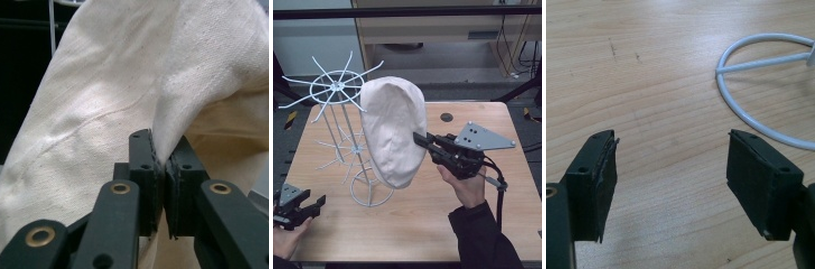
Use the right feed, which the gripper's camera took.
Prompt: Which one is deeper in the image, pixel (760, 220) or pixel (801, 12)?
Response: Pixel (801, 12).

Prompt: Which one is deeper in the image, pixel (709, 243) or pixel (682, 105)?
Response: Pixel (682, 105).

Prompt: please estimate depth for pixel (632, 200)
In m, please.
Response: 0.150 m.

